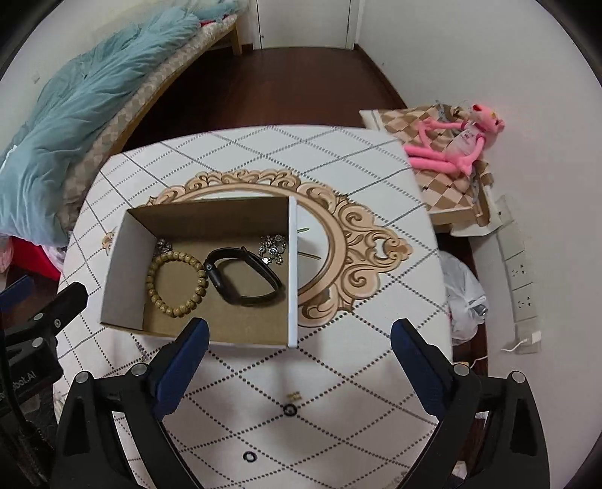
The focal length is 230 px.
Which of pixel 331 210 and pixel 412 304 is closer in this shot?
pixel 412 304

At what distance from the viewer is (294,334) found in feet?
0.476

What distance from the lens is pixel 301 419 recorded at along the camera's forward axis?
17.9cm

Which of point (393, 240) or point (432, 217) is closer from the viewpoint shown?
point (393, 240)

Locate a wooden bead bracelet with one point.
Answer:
(177, 284)

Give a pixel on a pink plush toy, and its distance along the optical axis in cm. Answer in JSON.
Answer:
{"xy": [452, 147], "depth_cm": 53.1}

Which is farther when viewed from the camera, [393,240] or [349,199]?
[349,199]

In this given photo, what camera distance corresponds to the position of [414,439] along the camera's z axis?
0.535 ft

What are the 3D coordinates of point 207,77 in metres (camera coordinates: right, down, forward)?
(-0.699, -1.352, 1.268)

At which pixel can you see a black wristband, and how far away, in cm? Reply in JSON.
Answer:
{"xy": [243, 277], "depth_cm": 23.1}

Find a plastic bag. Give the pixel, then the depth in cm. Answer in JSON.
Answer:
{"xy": [465, 297], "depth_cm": 48.6}

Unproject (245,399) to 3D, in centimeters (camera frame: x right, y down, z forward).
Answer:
(-5.1, 13.7, 18.7)

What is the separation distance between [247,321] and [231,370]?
0.173ft

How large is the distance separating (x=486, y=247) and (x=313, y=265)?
0.650 m

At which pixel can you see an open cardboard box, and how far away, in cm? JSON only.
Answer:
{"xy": [124, 271], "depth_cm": 18.6}

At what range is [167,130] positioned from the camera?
100.7 centimetres

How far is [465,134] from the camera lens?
0.478 metres

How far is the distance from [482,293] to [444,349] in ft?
1.435

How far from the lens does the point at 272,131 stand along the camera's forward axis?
31.9 centimetres

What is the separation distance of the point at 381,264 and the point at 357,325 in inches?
2.77

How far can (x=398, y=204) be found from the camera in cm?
26.7

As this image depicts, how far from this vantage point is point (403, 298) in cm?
22.4
